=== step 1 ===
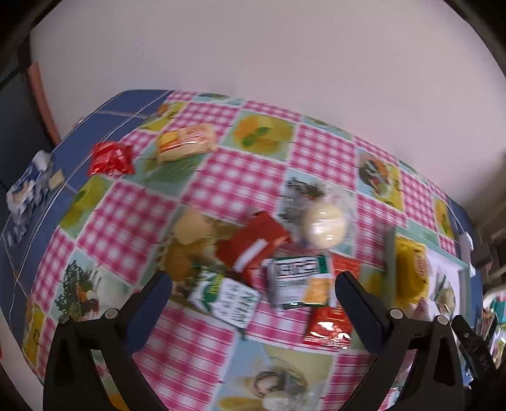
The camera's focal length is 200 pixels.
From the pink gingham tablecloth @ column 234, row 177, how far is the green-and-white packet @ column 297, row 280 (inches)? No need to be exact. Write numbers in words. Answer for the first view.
Seven inches
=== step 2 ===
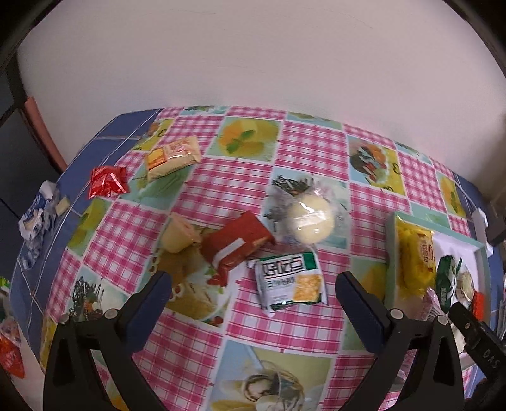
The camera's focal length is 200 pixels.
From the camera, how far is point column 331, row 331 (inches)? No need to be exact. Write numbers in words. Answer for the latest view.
Seven inches
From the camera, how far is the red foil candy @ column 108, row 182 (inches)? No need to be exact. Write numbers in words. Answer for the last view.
Ten inches
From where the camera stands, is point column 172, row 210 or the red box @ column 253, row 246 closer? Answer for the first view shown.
The red box @ column 253, row 246
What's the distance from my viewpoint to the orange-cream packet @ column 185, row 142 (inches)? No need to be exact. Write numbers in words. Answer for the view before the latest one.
Ten inches
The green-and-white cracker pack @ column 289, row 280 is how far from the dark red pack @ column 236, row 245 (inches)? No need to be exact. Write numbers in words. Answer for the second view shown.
Three inches
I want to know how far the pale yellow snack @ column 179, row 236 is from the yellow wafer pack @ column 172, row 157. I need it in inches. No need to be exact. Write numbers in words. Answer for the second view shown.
Five inches
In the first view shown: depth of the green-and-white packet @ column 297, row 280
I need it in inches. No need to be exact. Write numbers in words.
Seven inches
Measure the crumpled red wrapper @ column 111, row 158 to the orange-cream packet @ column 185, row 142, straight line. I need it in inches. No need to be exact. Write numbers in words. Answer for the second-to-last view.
Five inches
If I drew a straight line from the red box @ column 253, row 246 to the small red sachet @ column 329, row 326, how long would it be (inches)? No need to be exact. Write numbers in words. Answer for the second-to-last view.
Five inches
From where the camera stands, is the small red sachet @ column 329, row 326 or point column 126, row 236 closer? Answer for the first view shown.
The small red sachet @ column 329, row 326
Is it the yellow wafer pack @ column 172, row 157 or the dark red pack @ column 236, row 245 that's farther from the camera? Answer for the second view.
The yellow wafer pack
